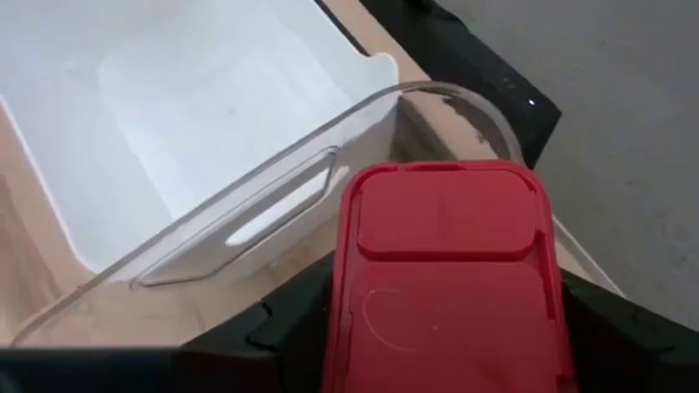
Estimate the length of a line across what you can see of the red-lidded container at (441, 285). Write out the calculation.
Physical size ≈ 4.7 cm
Edge pixels: (332, 291), (561, 291)
Size in the image = 561 - 332 = 229 px
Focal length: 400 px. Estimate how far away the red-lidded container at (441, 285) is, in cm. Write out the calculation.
Depth = focal length × physical size / size in the image = 400 × 4.7 / 229 = 8.2 cm
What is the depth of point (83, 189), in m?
0.167
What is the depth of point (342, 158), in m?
0.160
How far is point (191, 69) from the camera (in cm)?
25.8
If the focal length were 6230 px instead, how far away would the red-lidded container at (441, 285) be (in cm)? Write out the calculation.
Depth = focal length × physical size / size in the image = 6230 × 4.7 / 229 = 127.9 cm
